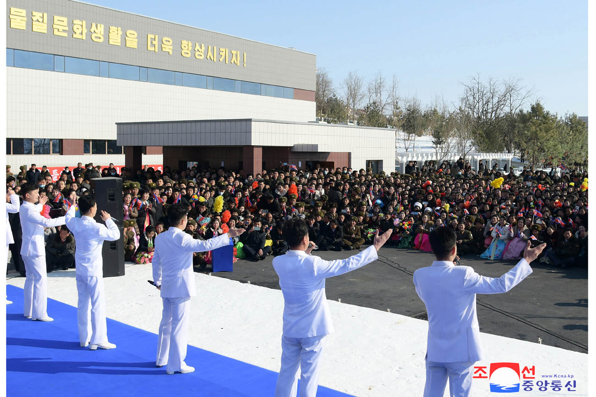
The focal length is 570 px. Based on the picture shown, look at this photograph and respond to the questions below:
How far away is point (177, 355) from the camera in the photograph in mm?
5996

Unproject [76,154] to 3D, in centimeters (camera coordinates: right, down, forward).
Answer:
(-1125, -225, 2886)

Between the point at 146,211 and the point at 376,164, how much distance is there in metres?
16.3

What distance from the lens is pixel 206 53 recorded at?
33938mm

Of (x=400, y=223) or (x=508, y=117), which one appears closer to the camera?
(x=400, y=223)

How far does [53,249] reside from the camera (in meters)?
11.6

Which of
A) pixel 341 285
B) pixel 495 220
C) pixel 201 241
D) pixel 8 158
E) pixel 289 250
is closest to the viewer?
pixel 289 250

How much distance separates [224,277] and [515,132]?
162 feet

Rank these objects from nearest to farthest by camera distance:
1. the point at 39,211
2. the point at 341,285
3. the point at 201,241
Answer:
1. the point at 201,241
2. the point at 39,211
3. the point at 341,285

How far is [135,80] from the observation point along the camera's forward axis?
101 ft

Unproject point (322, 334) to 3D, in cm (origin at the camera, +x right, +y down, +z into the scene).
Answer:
(20, 113, 471)

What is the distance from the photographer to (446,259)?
4305 mm

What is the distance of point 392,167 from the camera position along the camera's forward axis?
2847 centimetres

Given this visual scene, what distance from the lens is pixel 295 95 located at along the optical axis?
130ft

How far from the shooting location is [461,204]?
1681 cm

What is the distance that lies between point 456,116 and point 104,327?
181 feet

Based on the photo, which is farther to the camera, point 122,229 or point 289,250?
point 122,229

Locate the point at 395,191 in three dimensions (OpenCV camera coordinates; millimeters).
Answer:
(3117, -212, 18062)

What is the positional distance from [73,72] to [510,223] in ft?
75.3

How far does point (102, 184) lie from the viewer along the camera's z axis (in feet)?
36.0

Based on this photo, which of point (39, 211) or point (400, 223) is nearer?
point (39, 211)

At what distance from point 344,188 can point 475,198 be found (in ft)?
13.5

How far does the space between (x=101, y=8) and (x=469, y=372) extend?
28.8 m
